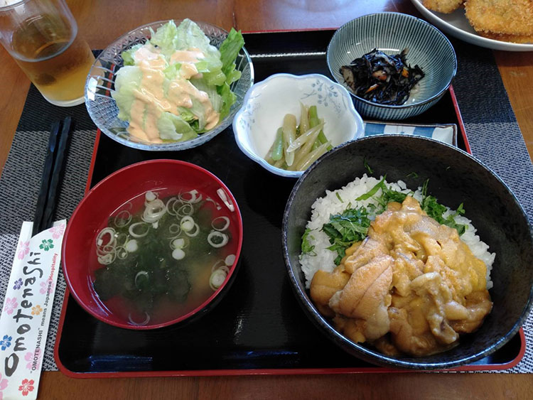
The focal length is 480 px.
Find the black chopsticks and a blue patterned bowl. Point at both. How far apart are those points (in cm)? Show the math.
Black chopsticks: pixel (52, 175), depth: about 39.3 cm
Blue patterned bowl: pixel (286, 102), depth: about 39.9 cm
Offset in the image plane: about 19.9 cm
Depth offset = 39.9 - 39.3 = 0.6 cm
Straight-line distance = sqrt(offset in the image plane^2 + depth offset^2) = sqrt(19.9^2 + 0.6^2) = 19.9 cm
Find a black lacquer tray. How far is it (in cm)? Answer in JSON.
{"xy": [261, 271], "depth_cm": 34.8}
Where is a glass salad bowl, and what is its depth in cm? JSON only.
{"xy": [115, 62], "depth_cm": 42.4}
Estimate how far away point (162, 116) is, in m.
0.37
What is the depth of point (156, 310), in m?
0.32
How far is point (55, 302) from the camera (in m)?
0.35
